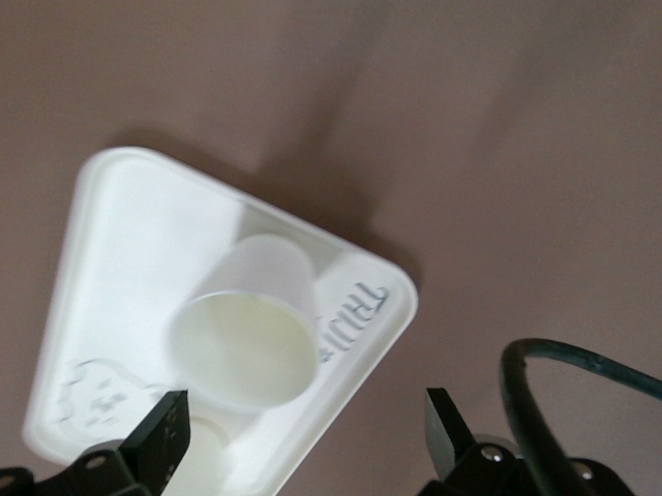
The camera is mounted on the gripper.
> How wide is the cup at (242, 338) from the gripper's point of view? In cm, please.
6.9
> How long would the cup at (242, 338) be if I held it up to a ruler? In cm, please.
9.9
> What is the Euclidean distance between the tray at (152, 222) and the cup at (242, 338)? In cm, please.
10.0
